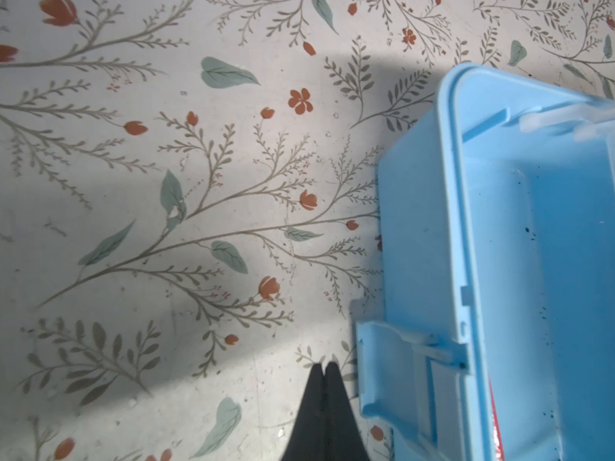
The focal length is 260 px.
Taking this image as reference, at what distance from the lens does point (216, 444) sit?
0.429ft

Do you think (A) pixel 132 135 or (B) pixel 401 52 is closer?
(A) pixel 132 135

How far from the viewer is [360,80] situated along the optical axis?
0.589 ft

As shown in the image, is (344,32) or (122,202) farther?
(344,32)

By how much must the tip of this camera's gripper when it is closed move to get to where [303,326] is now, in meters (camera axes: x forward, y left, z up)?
(0.054, 0.007, 0.000)

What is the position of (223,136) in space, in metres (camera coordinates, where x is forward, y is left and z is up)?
(0.152, 0.047, 0.050)

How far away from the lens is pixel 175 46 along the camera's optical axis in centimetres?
15.2

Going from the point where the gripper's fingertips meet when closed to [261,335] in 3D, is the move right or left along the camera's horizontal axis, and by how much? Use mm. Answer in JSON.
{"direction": "left", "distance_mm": 30}

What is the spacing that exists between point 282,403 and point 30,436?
0.105 m

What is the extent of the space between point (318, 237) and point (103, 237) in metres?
0.107

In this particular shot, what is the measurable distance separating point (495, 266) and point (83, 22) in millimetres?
287

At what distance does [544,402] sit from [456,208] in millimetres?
189

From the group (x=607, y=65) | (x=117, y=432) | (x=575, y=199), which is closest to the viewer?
(x=117, y=432)

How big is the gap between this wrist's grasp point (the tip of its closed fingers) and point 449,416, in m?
0.050

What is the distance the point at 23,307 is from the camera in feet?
0.398

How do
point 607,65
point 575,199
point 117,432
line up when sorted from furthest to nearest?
1. point 607,65
2. point 575,199
3. point 117,432

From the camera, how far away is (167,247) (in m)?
0.137

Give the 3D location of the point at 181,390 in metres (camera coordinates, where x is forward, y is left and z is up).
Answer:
(0.130, 0.061, -0.073)

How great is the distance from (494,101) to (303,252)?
0.409 ft

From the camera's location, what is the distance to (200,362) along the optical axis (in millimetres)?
134

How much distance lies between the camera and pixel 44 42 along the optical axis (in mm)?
137

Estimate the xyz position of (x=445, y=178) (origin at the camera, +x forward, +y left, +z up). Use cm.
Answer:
(9.7, -5.4, 1.9)

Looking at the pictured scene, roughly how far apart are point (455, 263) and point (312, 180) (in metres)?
0.094

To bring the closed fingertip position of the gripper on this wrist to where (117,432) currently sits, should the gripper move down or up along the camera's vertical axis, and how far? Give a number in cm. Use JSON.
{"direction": "down", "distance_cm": 3.4}

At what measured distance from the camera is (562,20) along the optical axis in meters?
0.249

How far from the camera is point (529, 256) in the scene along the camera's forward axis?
19.2 centimetres

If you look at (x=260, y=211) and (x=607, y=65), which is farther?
(x=607, y=65)
